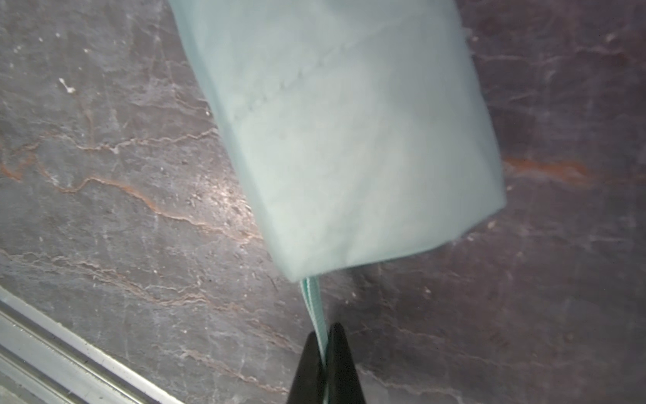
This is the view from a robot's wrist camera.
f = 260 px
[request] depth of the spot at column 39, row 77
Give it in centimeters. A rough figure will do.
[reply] 12 centimeters
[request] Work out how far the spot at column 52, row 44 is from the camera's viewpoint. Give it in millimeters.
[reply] 111 millimeters
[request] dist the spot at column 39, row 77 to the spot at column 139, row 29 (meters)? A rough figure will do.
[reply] 0.06 meters
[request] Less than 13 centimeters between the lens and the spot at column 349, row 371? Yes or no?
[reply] yes
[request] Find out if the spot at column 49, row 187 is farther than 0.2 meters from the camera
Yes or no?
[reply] no
